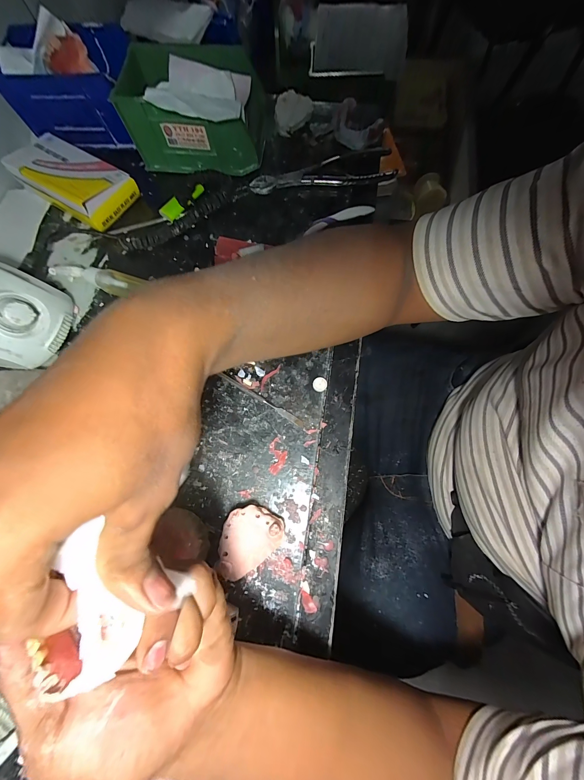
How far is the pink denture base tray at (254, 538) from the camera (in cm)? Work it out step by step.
Edge pixels: (237, 507), (237, 581)
Actual span: about 7.1 cm
Span in pixels = 581 - 507 = 74 px
Focal length: about 290 px
Depth = focal length * actual span / span in pixels = 290 * 7.1 / 74 = 27.8 cm
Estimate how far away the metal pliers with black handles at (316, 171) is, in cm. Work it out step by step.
Edge pixels: (254, 193), (395, 169)
Actual span: about 20.0 cm
Span in pixels = sqrt((395 - 254)^2 + (193 - 169)^2) = 143 px
Depth = focal length * actual span / span in pixels = 290 * 20.0 / 143 = 40.6 cm
